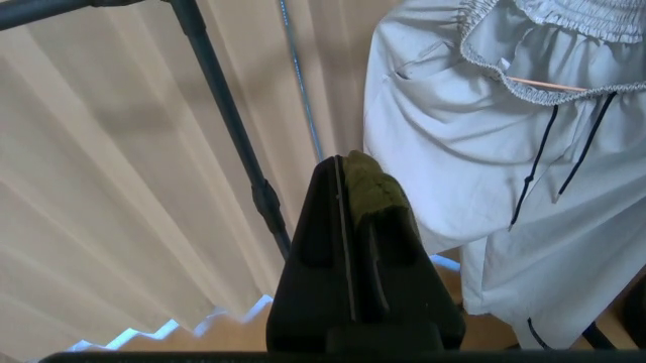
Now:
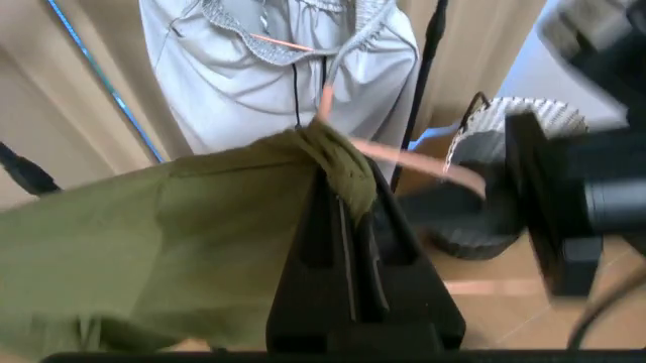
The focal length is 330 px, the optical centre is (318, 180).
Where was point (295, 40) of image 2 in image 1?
[553, 81]
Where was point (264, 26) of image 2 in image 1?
[505, 67]
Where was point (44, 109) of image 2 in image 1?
[261, 143]
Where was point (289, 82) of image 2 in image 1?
[527, 127]
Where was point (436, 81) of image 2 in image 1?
out of view
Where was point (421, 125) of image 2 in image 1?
hidden
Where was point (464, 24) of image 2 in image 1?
out of view
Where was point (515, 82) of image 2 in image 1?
out of view
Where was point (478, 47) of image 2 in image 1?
out of view
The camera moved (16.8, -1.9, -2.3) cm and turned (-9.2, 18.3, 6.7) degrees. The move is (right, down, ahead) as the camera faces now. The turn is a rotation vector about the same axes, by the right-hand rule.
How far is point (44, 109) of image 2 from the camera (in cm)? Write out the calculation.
Match in image 1: (261, 143)
Lens distortion: small
With the camera's turn undone = (261, 143) rotated by (9.2, -18.3, -6.7) degrees = (130, 94)
Disparity in x = 130 - 44 = 86 px
Pixels from centre = 130 - 318 = -188 px
Depth = (focal length * move right - pixels from centre * move ahead) / disparity = (330 * 16.8 - (-188) * (-2.3)) / 86 = (5544 - 432.4) / 86 = 5111.6 / 86 = 59.4 cm
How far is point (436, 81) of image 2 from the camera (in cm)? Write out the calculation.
Match in image 1: out of view, so can't triangulate
Estimated depth ≈ 109.5 cm
